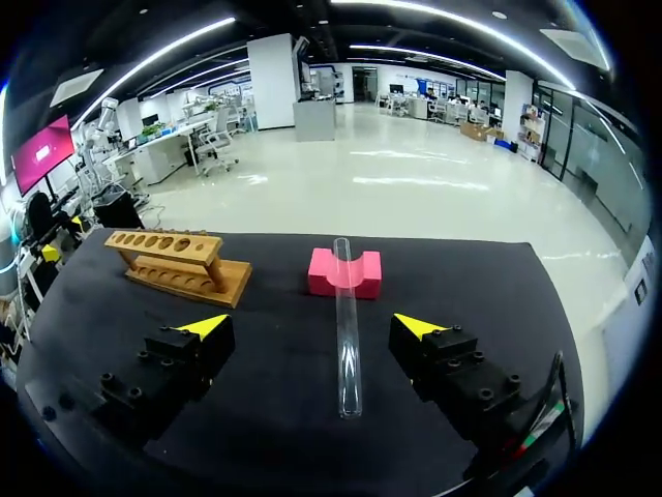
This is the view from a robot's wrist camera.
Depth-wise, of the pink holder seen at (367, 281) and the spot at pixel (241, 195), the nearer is the pink holder seen at (367, 281).
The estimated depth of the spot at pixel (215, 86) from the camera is 4.65 m.
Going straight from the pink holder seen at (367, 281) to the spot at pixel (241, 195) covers 2.20 m.
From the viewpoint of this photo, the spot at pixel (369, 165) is 2.62 m away.
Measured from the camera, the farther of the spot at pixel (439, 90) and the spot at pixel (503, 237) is the spot at pixel (439, 90).
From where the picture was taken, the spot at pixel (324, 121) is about 3.29 m away.
